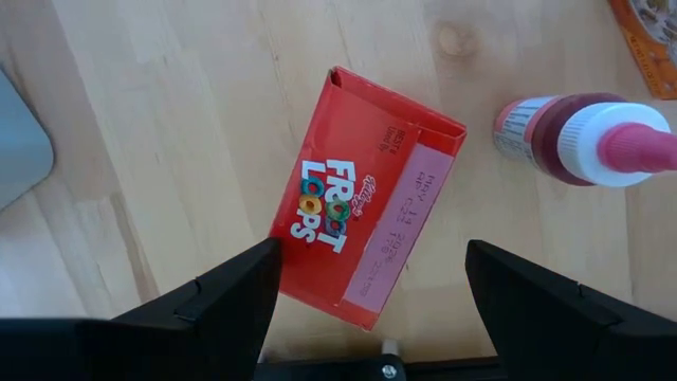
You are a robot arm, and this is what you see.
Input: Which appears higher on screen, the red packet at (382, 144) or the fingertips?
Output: the red packet at (382, 144)
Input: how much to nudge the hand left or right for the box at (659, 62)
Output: 148 mm right
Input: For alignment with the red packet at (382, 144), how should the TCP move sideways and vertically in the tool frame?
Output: 1 mm right, 36 mm up
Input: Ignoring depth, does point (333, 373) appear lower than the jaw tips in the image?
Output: yes
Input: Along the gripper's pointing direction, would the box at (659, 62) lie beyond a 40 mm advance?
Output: yes
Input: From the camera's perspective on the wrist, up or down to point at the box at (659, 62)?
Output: up
